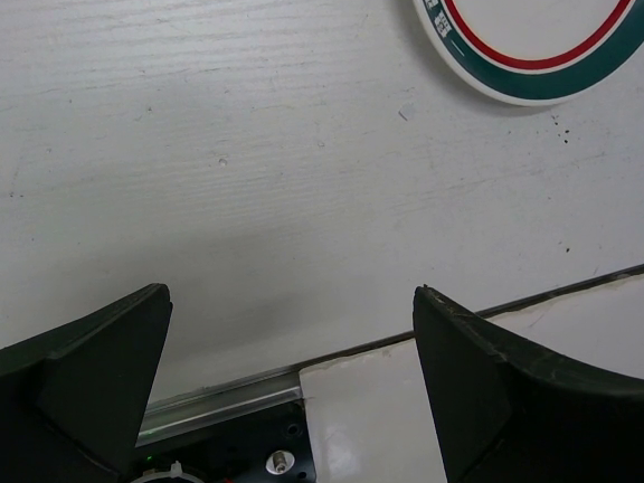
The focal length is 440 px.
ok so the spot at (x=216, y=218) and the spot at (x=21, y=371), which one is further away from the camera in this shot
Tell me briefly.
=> The spot at (x=216, y=218) is further away.
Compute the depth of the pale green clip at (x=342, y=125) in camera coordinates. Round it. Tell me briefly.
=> The camera can't see the pale green clip from here.
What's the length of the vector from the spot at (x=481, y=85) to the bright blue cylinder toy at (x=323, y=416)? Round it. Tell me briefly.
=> No bright blue cylinder toy in view, so I can't say.
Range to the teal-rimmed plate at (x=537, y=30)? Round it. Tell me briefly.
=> Looks like 26 cm.
